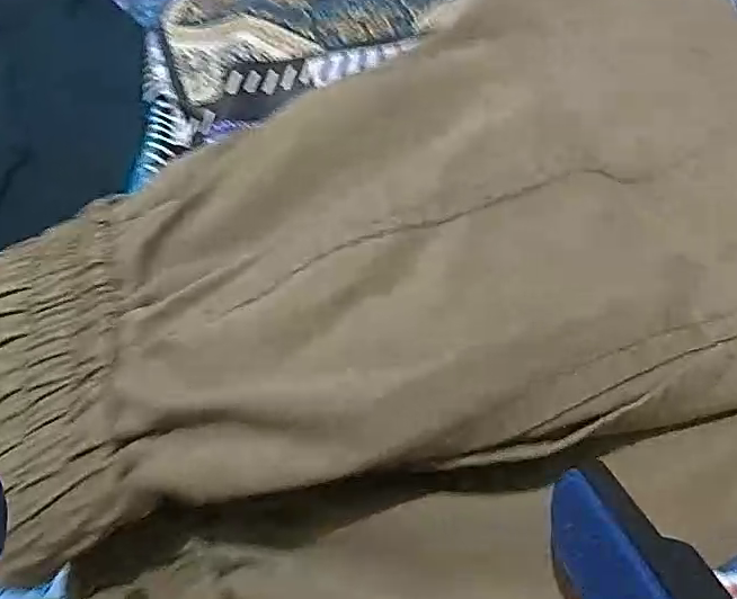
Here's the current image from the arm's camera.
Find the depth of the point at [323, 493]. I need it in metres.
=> Around 0.150 metres.
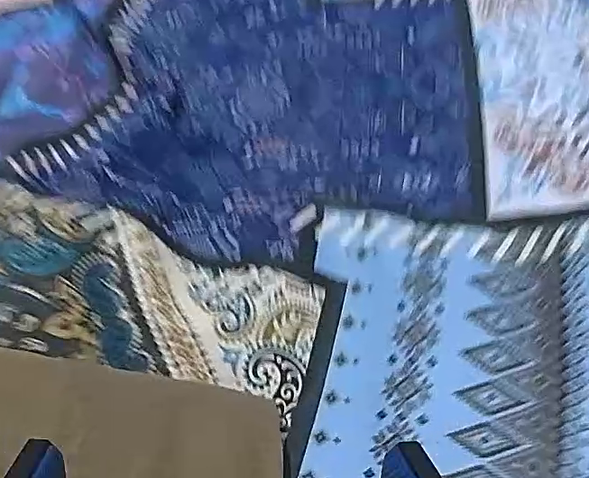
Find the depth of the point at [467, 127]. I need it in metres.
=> Around 0.238 metres.
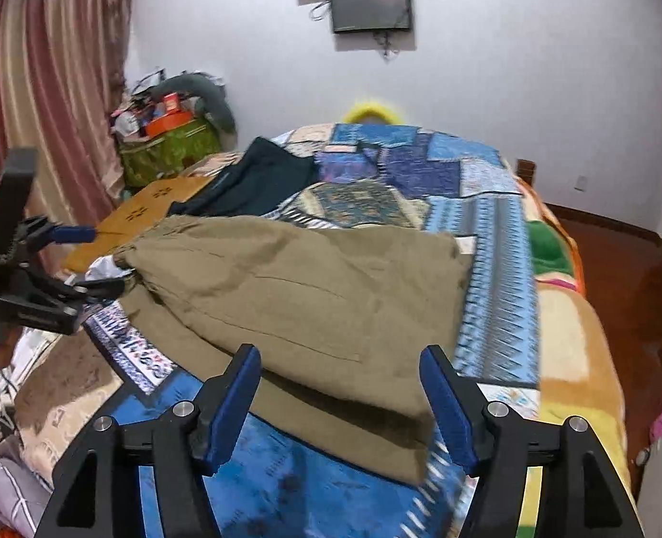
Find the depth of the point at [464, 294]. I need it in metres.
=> Around 0.315 metres.
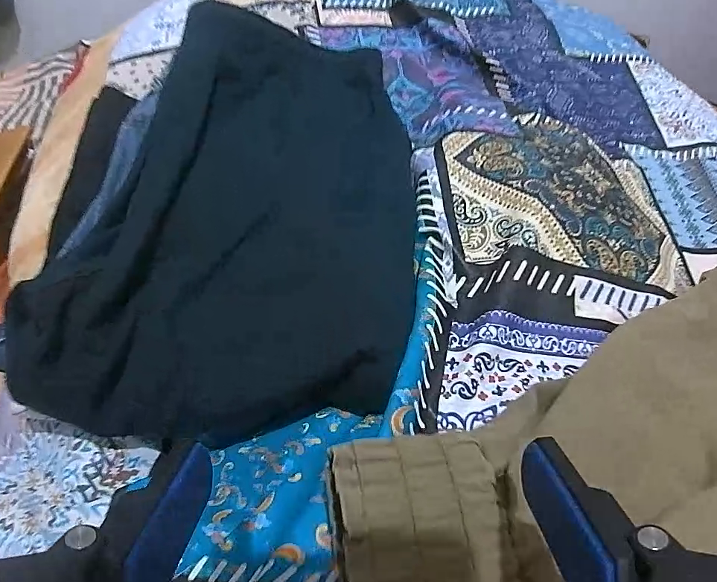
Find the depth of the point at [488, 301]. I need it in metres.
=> Around 0.236 metres.
